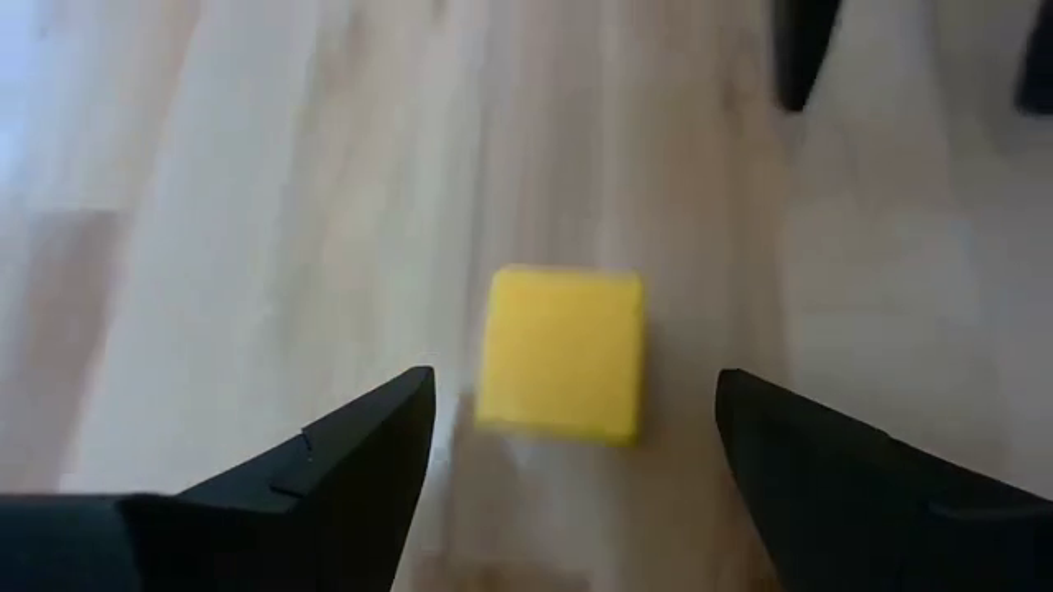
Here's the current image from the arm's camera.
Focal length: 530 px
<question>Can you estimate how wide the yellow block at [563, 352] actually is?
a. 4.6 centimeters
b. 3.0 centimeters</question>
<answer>b</answer>
